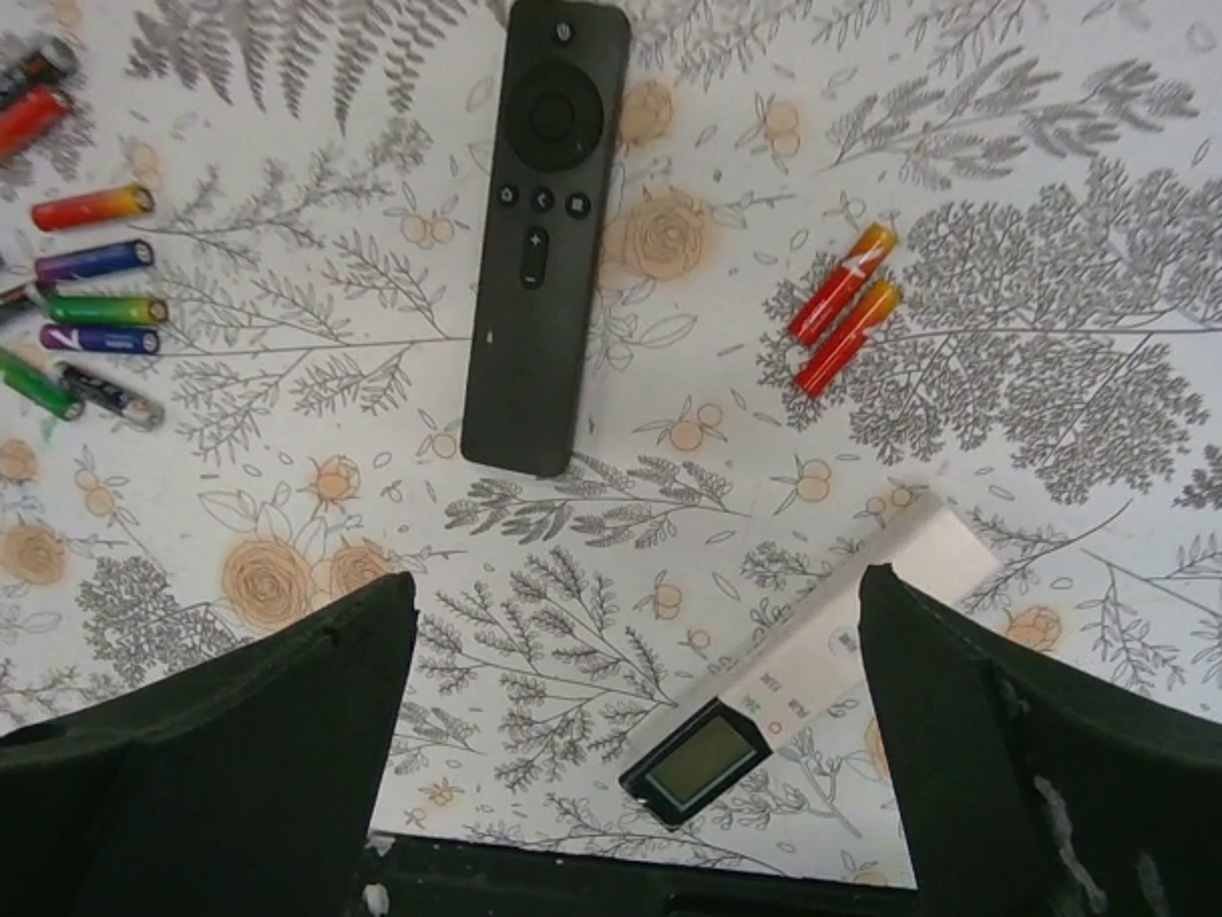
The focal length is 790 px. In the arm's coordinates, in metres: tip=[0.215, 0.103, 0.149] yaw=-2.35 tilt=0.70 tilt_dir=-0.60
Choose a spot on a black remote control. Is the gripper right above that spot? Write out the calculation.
Black remote control: pixel (569, 49)
Where the gripper would land: (700, 474)
Error right in the picture: about -0.039 m
Error up in the picture: about 0.135 m
Picture right, in the arm's axes = (cos(yaw), sin(yaw)) = (cos(-2.35), sin(-2.35)) = (-0.703, -0.711)
Picture up, in the arm's axes = (-sin(yaw), cos(yaw)) = (0.711, -0.703)
Move = error right * picture right + error up * picture up = -0.039 * (-0.703, -0.711) + 0.135 * (0.711, -0.703) = (0.123, -0.067) m
Goal = tip + move = (0.215, 0.103) + (0.123, -0.067) = (0.338, 0.036) m
Distance to move = sqrt(0.123^2 + (-0.067)^2) = 0.140 m
Lined up (within 0.02 m)? 0.140 >= 0.02, so no
